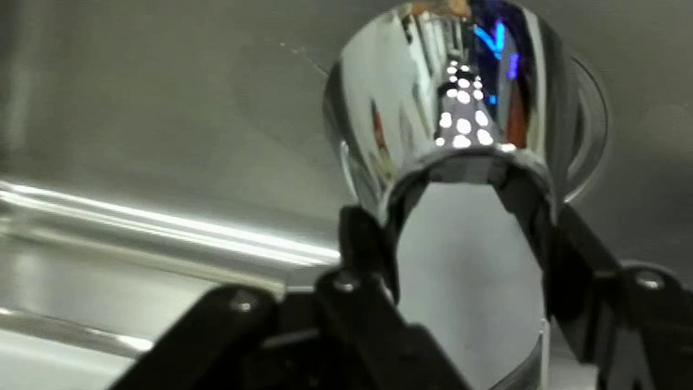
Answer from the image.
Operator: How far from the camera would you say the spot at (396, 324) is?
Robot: around 10.6 cm
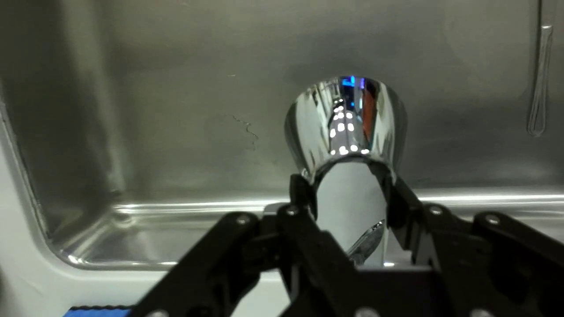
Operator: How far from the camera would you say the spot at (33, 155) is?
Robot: around 38.5 cm
